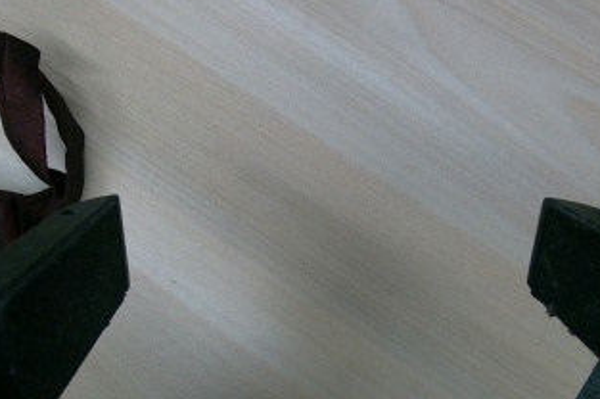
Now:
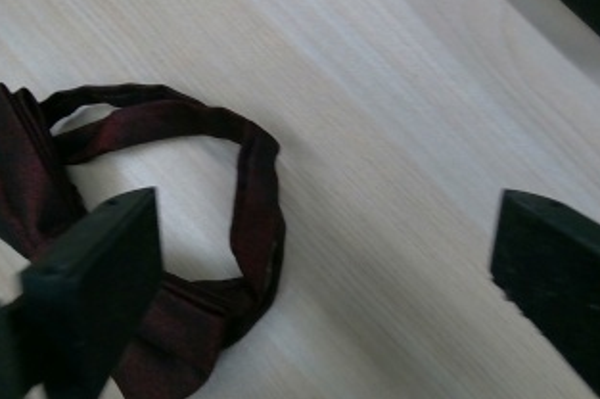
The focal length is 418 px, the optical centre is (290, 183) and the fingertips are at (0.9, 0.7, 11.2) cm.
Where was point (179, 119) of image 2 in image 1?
out of view
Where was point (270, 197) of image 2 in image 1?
[31, 90]
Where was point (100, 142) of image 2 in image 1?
out of view
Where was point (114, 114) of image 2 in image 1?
out of view
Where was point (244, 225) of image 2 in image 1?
[13, 121]
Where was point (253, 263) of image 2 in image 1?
[33, 154]
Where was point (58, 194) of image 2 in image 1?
out of view
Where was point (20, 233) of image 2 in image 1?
out of view
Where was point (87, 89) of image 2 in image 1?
out of view
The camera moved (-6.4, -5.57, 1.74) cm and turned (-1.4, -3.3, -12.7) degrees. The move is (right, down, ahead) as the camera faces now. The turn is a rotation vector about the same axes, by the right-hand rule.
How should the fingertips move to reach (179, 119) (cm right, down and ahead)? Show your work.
Match in image 1: out of view, so can't triangulate
Depth by eye ≈ 14.8 cm
Right of the camera = (x − centre x) × depth / focal length = (179 − 290) × 14.8 / 418 = -3.9 cm
Down from the camera = (y − centre y) × depth / focal length = (119 − 183) × 14.8 / 418 = -2.3 cm
Offset = (right, down, depth) − fingertips = (-3.9, -2.3, 14.8) − (0.9, 0.7, 11.2) = (-4.8, -3.0, 3.6) cm
If I closed now, would that point be between the fingertips? no
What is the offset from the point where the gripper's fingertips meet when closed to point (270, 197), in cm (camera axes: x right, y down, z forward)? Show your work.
Match in image 1: (31, 90)
Lens distortion: small
With the camera's turn undone = (31, 90) rotated by (1.4, 3.3, 12.7) degrees = (88, 32)
Parallax in x = 88 − 270 = -182 px
Pixels from centre = 88 − 290 = -202 px
Depth = (focal length × move right − pixels from centre × move ahead) / parallax = (418 × (-6.4) − (-202) × 1.74) / (-182) = (-2675.2 − (-351.48)) / (-182) = -2323.72 / (-182) = 12.8 cm
Right of the camera = (x − centre x) × depth / focal length = (270 − 290) × 12.8 / 418 = -0.6 cm
Down from the camera = (y − centre y) × depth / focal length = (197 − 183) × 12.8 / 418 = 0.4 cm
Offset = (right, down, depth) − fingertips = (-0.6, 0.4, 12.8) − (0.9, 0.7, 11.2) = (-1.5, -0.3, 1.6) cm
If I closed now, would that point be between the fingertips? no
